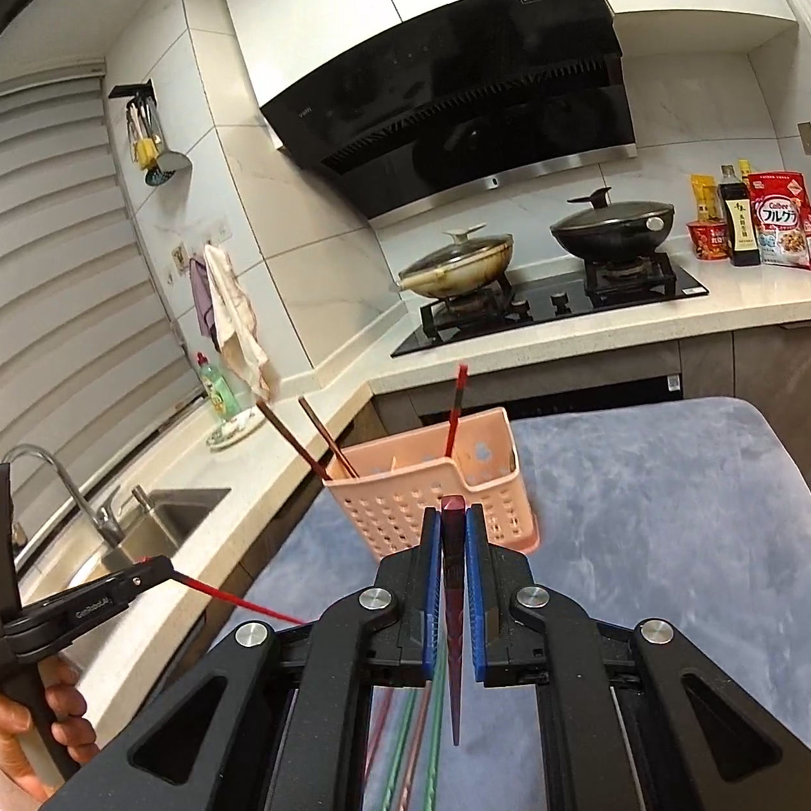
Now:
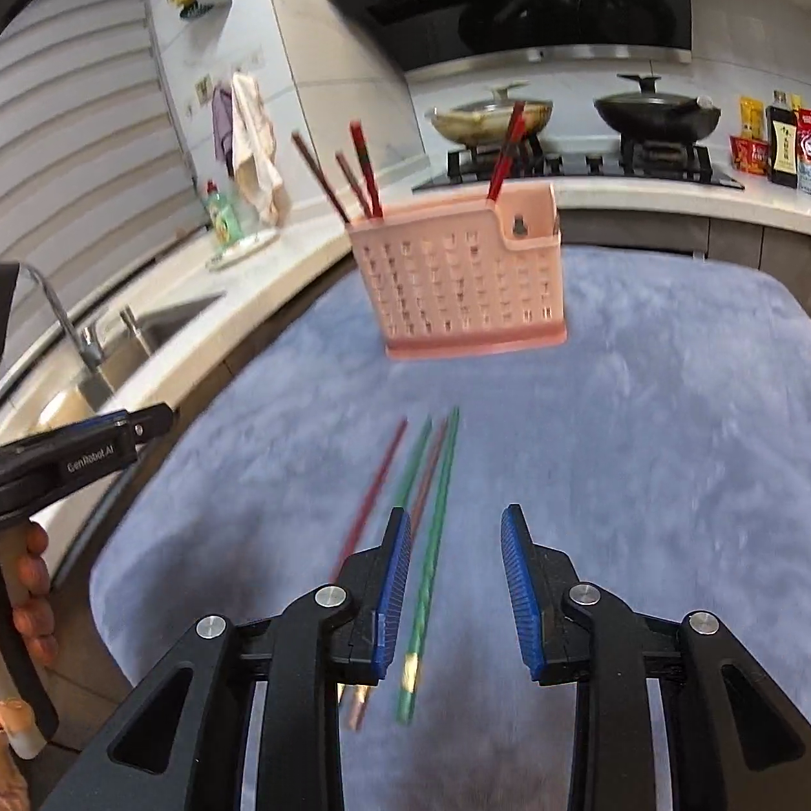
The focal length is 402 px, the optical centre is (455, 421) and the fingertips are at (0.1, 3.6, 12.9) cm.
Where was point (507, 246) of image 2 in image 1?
[469, 489]
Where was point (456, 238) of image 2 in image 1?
[423, 490]
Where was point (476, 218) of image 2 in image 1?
[438, 471]
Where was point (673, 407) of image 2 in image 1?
[635, 607]
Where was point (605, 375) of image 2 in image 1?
[574, 582]
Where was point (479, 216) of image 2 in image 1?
[440, 469]
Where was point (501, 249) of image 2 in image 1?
[464, 492]
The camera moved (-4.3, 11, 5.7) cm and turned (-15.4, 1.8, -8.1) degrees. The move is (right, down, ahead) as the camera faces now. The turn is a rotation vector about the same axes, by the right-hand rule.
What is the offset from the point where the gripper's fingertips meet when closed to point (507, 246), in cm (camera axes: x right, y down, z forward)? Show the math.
Same point in image 1: (469, 489)
Lens distortion: too large to triangulate
Estimated depth ≈ 30.7 cm
Right of the camera ≈ 4.3 cm
Down from the camera ≈ -14.4 cm
Offset = (right, down, depth) - fingertips = (4.3, -14.4, 30.7) - (0.1, 3.6, 12.9) = (4.2, -18.0, 17.8) cm
Would the fingertips close on that exact spot? no
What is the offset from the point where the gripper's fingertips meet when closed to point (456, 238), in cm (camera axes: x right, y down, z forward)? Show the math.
Same point in image 1: (423, 490)
Lens distortion: too large to triangulate
Estimated depth ≈ 30.8 cm
Right of the camera ≈ 0.1 cm
Down from the camera ≈ -15.1 cm
Offset = (right, down, depth) - fingertips = (0.1, -15.1, 30.8) - (0.1, 3.6, 12.9) = (0.0, -18.7, 17.9) cm
Would the fingertips close on that exact spot? no
